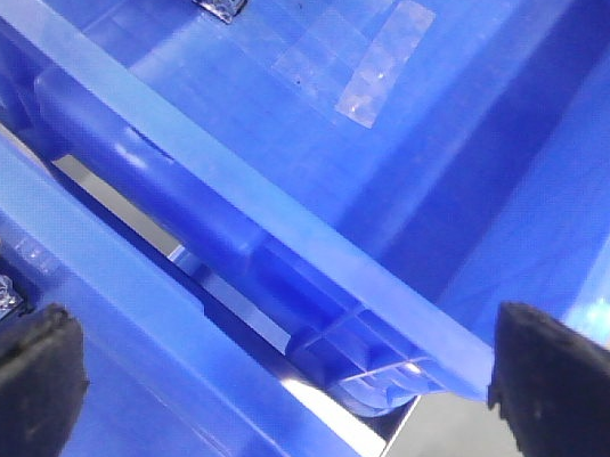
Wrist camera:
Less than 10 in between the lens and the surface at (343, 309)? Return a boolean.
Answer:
True
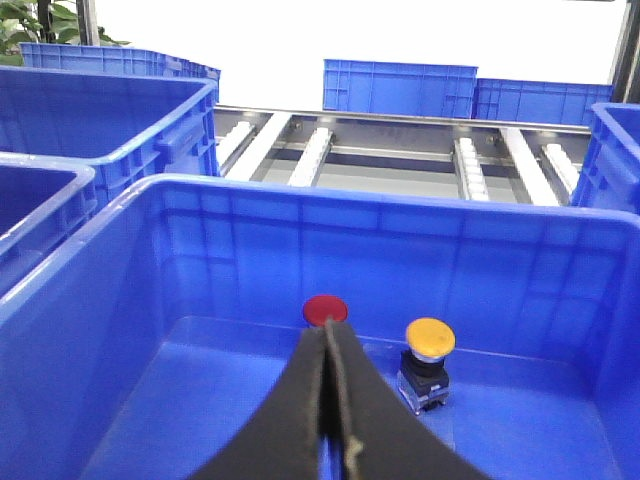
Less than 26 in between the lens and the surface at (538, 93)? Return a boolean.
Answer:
False
